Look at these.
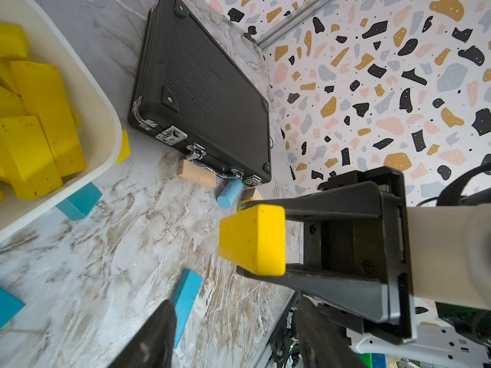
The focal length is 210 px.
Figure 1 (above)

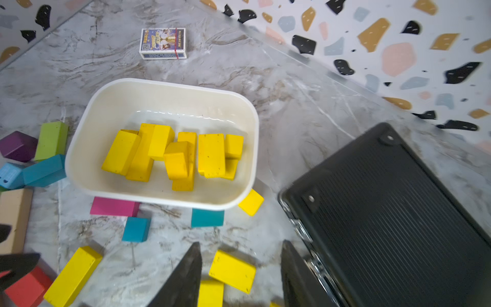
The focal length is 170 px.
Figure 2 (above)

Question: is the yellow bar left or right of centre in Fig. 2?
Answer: left

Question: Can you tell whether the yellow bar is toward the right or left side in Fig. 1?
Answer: left

